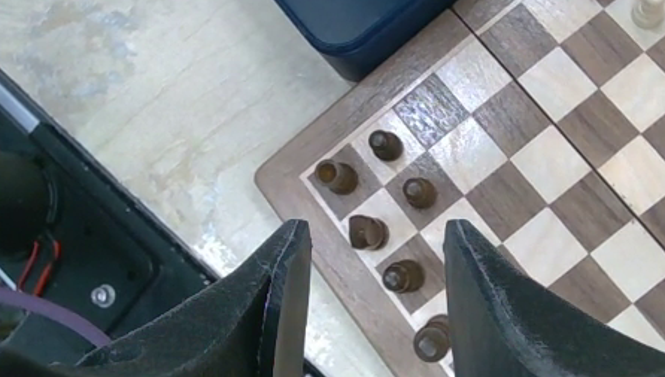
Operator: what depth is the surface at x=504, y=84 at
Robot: 33.0 centimeters
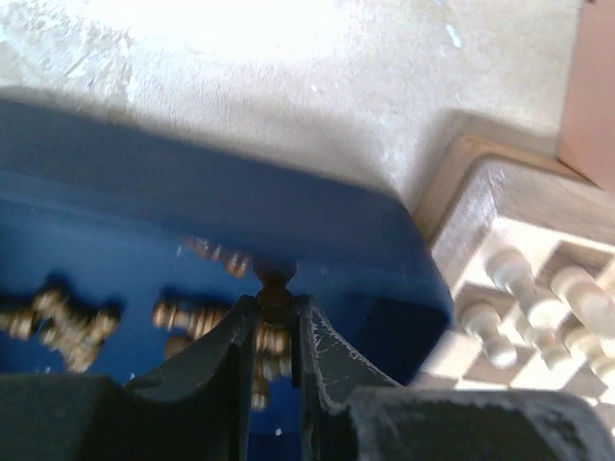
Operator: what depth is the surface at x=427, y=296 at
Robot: 13.1 centimeters
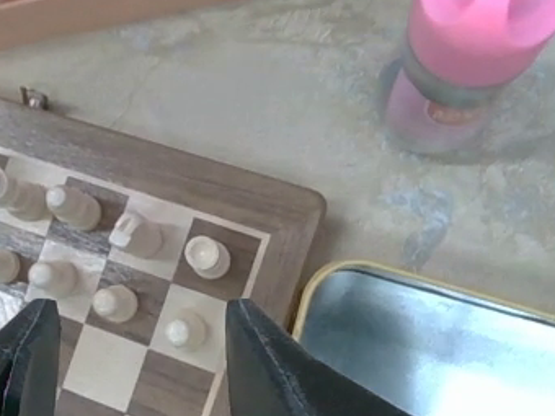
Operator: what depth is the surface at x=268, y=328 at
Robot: 12.2 centimeters
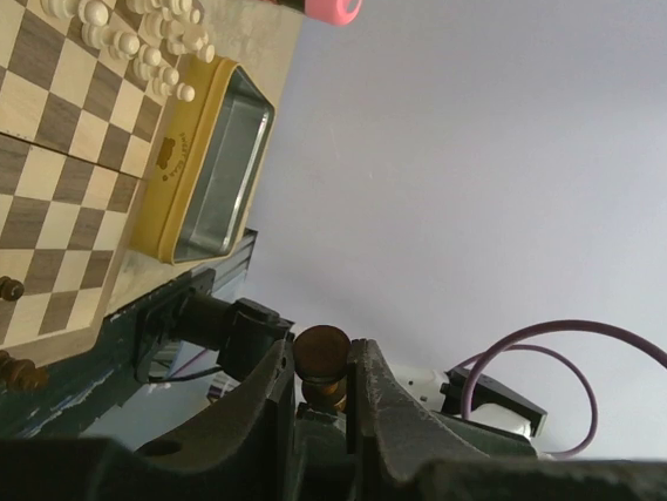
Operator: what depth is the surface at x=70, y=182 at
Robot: 31.4 centimeters
